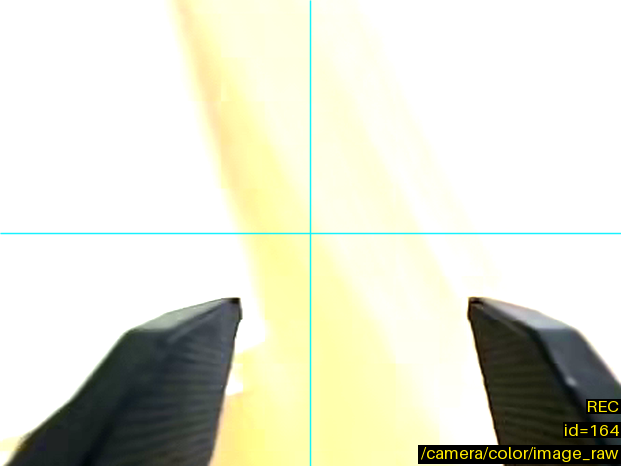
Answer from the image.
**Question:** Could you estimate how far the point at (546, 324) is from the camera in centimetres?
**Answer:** 7 centimeters

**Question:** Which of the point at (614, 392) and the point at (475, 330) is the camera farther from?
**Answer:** The point at (475, 330)

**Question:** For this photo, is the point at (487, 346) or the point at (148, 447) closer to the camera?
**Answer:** The point at (148, 447)

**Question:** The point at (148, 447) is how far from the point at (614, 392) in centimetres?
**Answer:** 7 centimeters

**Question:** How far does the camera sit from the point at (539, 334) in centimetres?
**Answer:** 7 centimeters

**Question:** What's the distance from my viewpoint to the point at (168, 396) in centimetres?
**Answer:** 6 centimeters

